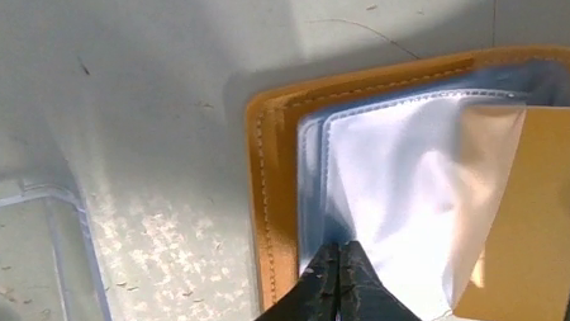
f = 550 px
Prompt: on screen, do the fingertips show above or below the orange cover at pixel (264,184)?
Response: below

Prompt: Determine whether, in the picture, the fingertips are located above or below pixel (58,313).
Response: above

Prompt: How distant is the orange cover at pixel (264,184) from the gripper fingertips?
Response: approx 32 mm

